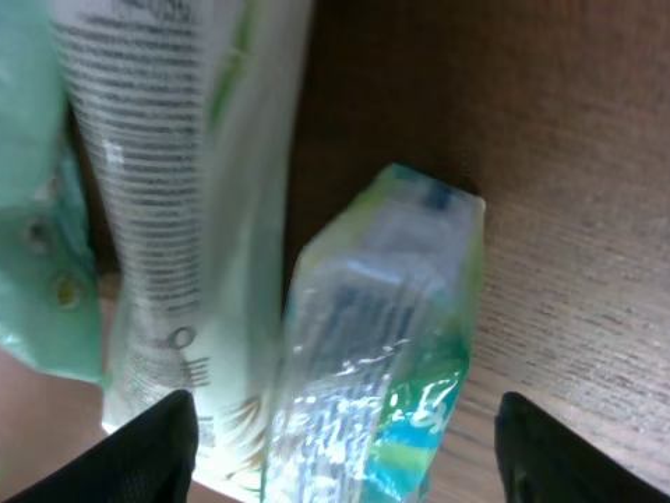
In this picture, how far from the camera is the counter @ (627, 210)? Tell me briefly. Close to 0.100 m.
Camera distance of the white tube @ (182, 183)? Tell me briefly. 0.075 m.
From this vantage point, how far off is pixel (157, 295)? Tell me briefly. The camera is 0.084 m from pixel (157, 295).
Give the depth of pixel (193, 53) relative to the camera. Tell me briefly. 0.066 m, roughly.
